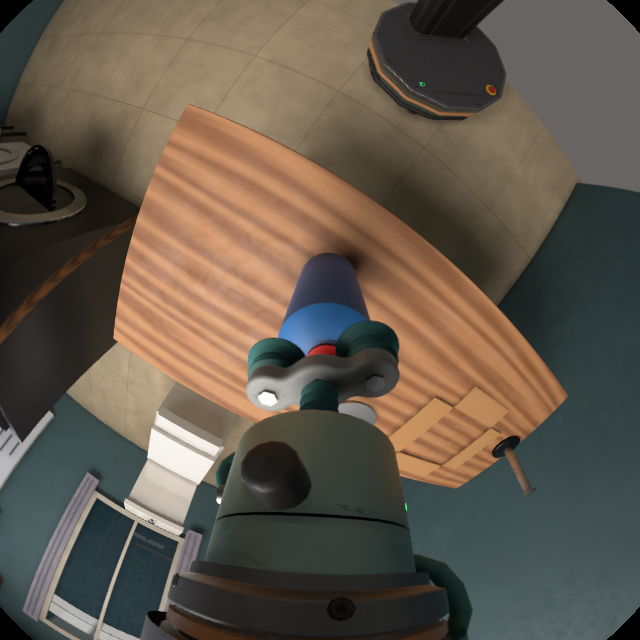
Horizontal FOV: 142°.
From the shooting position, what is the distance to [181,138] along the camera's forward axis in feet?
0.830

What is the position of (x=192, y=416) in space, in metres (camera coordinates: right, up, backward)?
(-0.748, -0.566, -1.321)

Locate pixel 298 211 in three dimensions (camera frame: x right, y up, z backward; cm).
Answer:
(-2.7, 13.5, -30.1)

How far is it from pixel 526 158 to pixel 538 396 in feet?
4.031

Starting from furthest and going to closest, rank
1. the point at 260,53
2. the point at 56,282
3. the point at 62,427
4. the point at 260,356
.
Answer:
the point at 62,427, the point at 260,53, the point at 56,282, the point at 260,356

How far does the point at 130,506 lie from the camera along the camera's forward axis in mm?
958

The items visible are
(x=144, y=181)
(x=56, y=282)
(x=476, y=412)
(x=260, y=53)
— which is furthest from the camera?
(x=144, y=181)

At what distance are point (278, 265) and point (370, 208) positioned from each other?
5.50 inches

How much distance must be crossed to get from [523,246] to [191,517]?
341.4 cm

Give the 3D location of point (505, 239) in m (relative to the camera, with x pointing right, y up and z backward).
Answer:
(0.964, 0.418, -1.061)

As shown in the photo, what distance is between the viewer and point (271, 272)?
0.338m

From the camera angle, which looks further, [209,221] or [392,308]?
[392,308]

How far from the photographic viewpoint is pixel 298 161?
27.3cm

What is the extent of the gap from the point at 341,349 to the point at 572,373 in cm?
111.6

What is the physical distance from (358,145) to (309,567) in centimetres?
120.7

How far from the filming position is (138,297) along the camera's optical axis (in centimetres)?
36.0

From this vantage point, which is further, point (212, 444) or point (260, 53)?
point (212, 444)

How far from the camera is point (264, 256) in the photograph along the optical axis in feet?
1.078

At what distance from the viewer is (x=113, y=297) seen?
3.503 ft

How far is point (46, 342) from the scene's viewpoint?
2.047 ft

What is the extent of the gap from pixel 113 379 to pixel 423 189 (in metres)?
2.489

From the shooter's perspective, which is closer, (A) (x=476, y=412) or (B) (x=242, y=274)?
(B) (x=242, y=274)

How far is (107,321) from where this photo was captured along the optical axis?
1101mm
